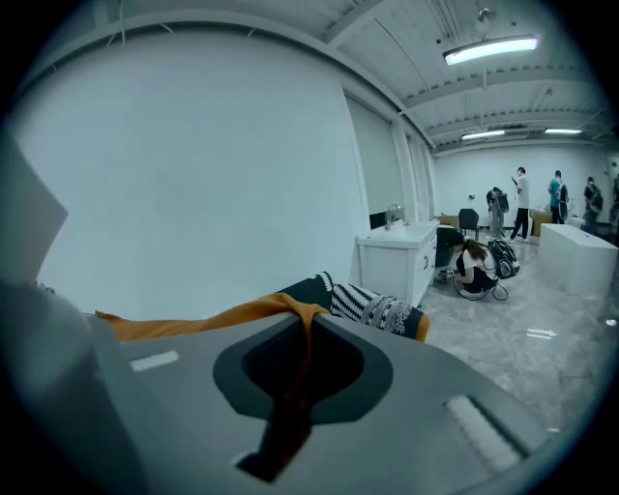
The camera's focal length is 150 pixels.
The distance from the camera to the spot at (206, 249) is 60.4 centimeters.
As the crow flies, the spot at (206, 249) to the spot at (348, 132) is 141.4 centimeters.
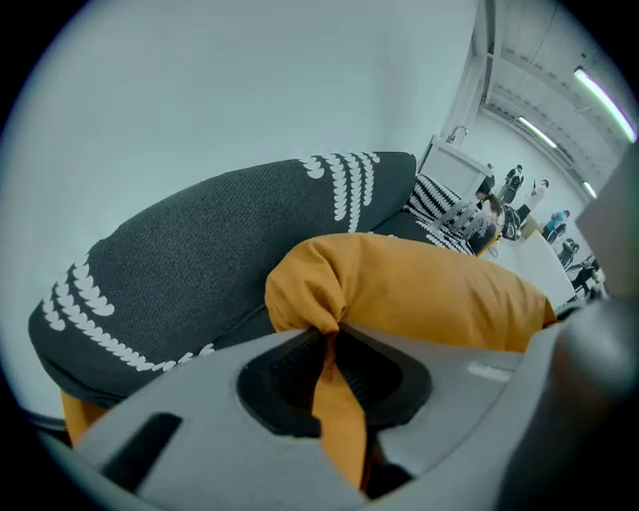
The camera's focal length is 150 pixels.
The distance from the camera to the spot at (263, 128) is 21.1 centimeters.
As the crow flies, the spot at (263, 128) to the spot at (234, 169) is 9.0 centimeters.
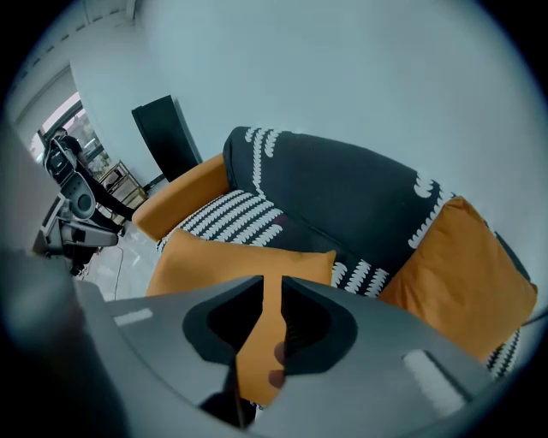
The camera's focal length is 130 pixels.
The distance from the camera to the spot at (167, 227) is 54.0 centimeters.
As the crow flies, the spot at (153, 233) to the spot at (317, 99) is 84.4 centimeters.
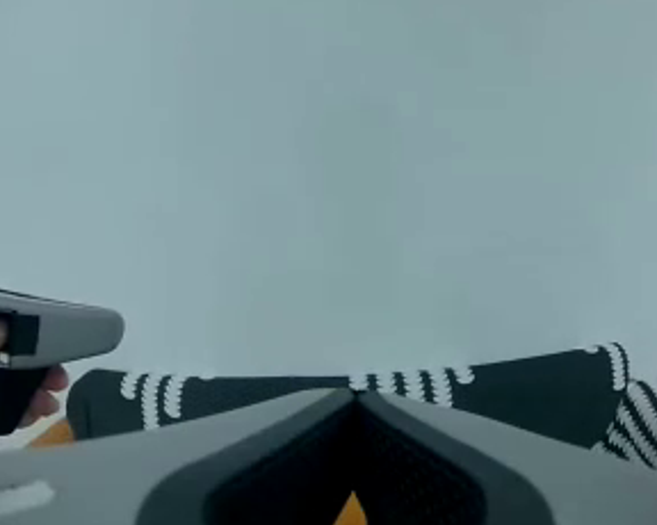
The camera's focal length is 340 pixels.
The distance from the camera to the spot at (284, 170) is 79.2 centimeters.
As the crow flies, the spot at (49, 172) to the spot at (284, 170) is 67.7 centimeters.
